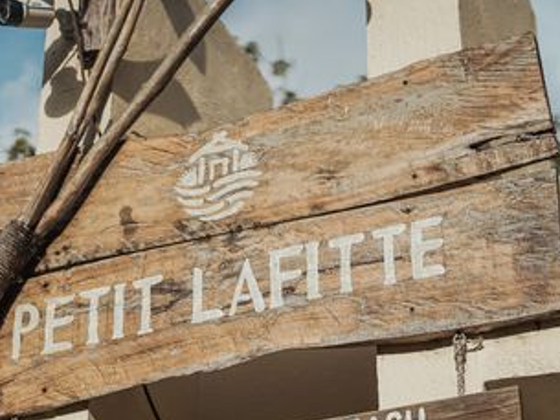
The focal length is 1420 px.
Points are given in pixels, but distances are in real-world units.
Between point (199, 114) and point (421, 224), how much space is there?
2539mm

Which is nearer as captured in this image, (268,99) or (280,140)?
(280,140)

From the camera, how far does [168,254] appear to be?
602cm

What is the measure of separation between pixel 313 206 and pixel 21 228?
4.53 ft

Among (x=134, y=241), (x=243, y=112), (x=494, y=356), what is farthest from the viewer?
(x=243, y=112)

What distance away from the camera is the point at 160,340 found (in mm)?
5827

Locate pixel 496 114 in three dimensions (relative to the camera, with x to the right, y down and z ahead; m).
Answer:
(0.85, -0.37, 5.55)

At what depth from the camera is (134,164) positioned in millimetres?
6371

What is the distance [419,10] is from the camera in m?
6.23

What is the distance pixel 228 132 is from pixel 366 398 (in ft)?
4.73

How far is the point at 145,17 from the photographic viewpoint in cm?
749

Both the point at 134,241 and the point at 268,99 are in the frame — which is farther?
the point at 268,99

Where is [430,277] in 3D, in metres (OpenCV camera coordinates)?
(0.57, 0.26, 5.35)

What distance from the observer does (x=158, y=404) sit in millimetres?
6446

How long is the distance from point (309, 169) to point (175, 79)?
196cm

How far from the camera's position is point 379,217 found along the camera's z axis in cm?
560

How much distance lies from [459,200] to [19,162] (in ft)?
7.70

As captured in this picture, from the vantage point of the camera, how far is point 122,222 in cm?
623

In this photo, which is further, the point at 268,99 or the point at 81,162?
the point at 268,99

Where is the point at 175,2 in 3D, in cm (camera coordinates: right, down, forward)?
(-58, -115, 787)

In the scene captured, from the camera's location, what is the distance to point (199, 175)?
20.1ft

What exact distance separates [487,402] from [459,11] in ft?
6.39

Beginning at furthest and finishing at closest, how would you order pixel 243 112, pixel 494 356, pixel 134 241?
pixel 243 112, pixel 134 241, pixel 494 356
